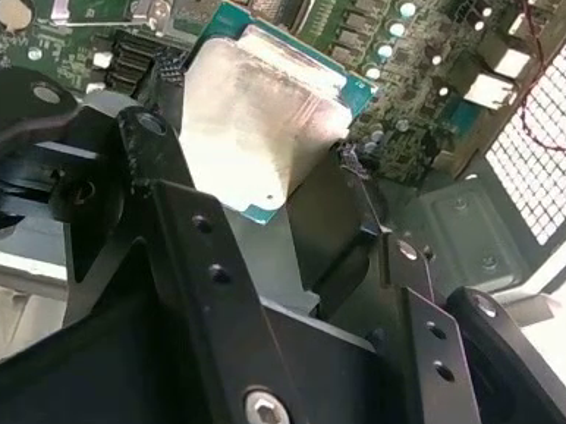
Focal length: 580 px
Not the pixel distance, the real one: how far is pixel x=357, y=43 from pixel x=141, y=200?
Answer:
26.9 cm
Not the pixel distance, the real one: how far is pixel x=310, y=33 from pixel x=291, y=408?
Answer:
28.9 cm
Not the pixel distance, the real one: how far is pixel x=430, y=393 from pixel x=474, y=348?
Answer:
3.3 cm
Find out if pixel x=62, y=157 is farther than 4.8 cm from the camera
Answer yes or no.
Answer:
Yes
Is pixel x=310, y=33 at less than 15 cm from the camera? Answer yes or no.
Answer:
No
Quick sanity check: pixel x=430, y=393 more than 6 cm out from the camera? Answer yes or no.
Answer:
Yes
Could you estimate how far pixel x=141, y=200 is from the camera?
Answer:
8.9 cm
